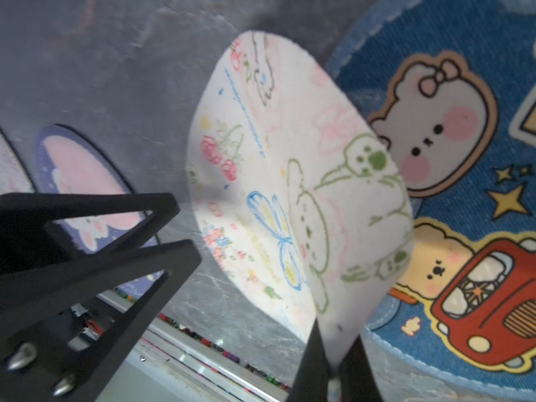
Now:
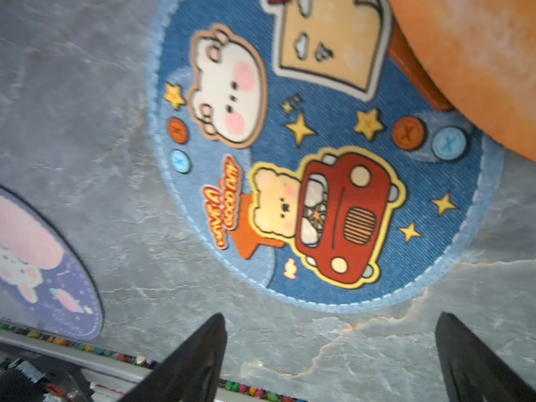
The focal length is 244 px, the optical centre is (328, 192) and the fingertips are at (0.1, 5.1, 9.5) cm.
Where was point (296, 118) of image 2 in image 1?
[510, 190]
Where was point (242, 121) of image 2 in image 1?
[426, 169]
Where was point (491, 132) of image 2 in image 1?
out of view
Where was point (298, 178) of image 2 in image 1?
[474, 249]
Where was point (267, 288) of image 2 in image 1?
[372, 331]
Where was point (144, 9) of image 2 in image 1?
[341, 3]
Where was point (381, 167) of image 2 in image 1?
out of view
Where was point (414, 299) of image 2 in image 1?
out of view
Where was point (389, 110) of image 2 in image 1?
out of view
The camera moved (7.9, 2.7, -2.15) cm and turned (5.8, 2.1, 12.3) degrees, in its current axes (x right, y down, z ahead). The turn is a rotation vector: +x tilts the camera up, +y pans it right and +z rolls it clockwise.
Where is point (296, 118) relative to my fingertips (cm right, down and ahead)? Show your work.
Same point in image 1: (510, 190)
Lens distortion: small
Without the rotation = (510, 190) rotated by (-5.8, -2.1, -12.3) degrees = (494, 178)
Parallax in x = 494 − 296 = 198 px
Pixels from centre = 494 − 328 = 166 px
Depth = (focal length × move right − pixels from centre × move ahead) / parallax = (244 × 7.9 − 166 × (-2.15)) / 198 = (1927.6 − (-356.9)) / 198 = 2284.5 / 198 = 11.5 cm
Right of the camera ≈ -1.5 cm
Down from the camera ≈ -3.3 cm
Offset = (right, down, depth) − fingertips = (-1.5, -3.3, 11.5) − (0.1, 5.1, 9.5) = (-1.6, -8.4, 2.0) cm
Is that point where the fingertips would close? no
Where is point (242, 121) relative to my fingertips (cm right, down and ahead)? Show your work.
Same point in image 1: (426, 169)
Lens distortion: small
Without the rotation = (426, 169) rotated by (-5.8, -2.1, -12.3) degrees = (411, 175)
Parallax in x = 411 − 242 = 169 px
Pixels from centre = 411 − 328 = 83 px
Depth = (focal length × move right − pixels from centre × move ahead) / parallax = (244 × 7.9 − 83 × (-2.15)) / 169 = (1927.6 − (-178.45)) / 169 = 2106.05 / 169 = 12.5 cm
Right of the camera ≈ -4.4 cm
Down from the camera ≈ -3.4 cm
Offset = (right, down, depth) − fingertips = (-4.4, -3.4, 12.5) − (0.1, 5.1, 9.5) = (-4.5, -8.5, 3.0) cm
Is that point where the fingertips would close? no
